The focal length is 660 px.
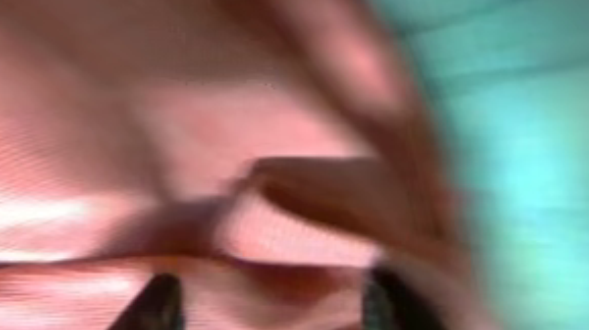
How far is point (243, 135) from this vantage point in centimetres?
9.5

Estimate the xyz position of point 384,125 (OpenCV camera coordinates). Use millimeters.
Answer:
(12, -6, 93)

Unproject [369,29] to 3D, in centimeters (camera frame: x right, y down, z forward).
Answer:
(0.9, -1.7, 8.2)

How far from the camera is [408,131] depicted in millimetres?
94

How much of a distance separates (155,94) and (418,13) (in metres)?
0.037

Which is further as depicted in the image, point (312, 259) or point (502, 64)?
point (312, 259)

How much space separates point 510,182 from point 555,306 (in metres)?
0.039

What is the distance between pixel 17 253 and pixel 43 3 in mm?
50

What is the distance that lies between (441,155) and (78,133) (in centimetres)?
5.3

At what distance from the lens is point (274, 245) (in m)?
0.106

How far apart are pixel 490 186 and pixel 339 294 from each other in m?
0.031

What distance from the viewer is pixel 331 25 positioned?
81 mm

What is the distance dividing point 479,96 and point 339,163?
22 millimetres

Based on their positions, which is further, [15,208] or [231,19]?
[15,208]

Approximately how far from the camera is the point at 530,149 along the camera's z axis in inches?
3.87

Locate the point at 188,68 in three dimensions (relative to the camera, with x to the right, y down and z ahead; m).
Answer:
(-0.014, -0.013, 0.086)

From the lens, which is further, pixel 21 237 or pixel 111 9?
pixel 21 237

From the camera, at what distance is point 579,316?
13.2 centimetres

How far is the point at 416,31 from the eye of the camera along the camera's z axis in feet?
0.270

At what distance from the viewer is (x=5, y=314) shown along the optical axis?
12.2 cm

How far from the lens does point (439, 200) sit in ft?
0.344
